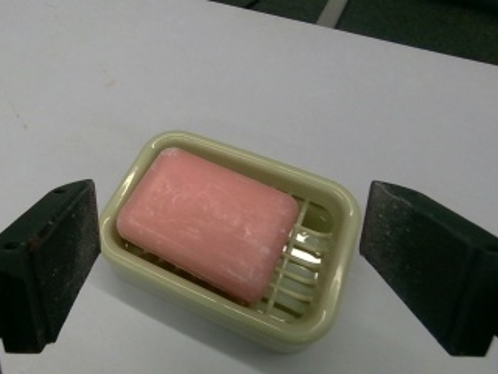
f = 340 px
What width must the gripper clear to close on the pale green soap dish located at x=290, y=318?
It's about 0.120 meters across.
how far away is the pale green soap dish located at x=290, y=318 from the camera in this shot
It's 0.159 meters away.
